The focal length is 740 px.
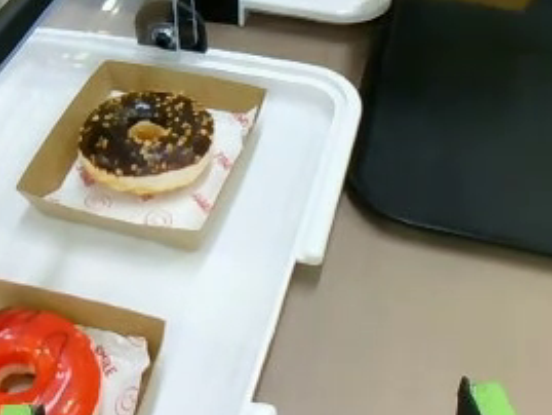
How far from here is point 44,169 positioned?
48.3cm

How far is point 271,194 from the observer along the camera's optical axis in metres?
0.502

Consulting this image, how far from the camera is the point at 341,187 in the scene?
51.1 cm

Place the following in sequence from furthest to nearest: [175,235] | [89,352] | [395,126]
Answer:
[395,126] → [175,235] → [89,352]

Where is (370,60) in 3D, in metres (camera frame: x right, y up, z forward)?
(0.078, 0.118, 0.594)

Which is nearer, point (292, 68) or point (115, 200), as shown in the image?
point (115, 200)

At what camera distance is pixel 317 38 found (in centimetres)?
62.8

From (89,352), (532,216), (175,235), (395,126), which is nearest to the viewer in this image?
(89,352)

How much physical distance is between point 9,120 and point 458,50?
37.8 cm

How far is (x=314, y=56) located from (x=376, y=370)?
0.957 feet

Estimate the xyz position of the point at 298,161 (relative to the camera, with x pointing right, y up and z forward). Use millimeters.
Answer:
(16, 32, 522)

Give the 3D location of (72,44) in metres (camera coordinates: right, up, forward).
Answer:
(-0.165, 0.134, 0.583)

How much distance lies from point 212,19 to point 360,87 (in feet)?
0.484

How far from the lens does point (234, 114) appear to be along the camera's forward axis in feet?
1.775

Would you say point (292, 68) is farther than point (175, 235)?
Yes

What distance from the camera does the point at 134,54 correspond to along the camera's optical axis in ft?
1.876

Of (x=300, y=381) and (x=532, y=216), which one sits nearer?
(x=300, y=381)

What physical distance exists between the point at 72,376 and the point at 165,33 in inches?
11.16

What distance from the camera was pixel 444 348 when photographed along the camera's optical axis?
1.410 feet

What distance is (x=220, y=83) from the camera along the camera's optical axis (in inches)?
21.27

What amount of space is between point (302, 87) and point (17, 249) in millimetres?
240

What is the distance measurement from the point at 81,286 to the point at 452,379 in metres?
0.230

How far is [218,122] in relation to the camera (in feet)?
1.752
